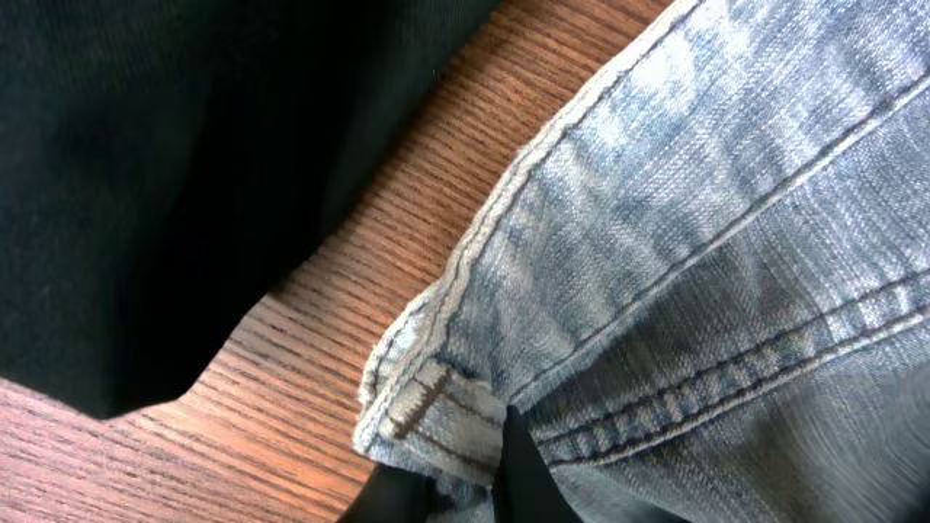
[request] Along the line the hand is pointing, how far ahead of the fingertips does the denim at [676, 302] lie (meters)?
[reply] 0.013 m.
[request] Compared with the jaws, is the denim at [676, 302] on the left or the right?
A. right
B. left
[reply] A. right
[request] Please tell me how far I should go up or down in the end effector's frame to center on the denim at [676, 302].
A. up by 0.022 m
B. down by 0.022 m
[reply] A. up by 0.022 m
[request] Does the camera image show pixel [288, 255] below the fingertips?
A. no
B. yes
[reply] A. no
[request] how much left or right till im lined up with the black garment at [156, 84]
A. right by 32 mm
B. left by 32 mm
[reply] B. left by 32 mm
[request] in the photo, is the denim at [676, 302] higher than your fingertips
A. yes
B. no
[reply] A. yes
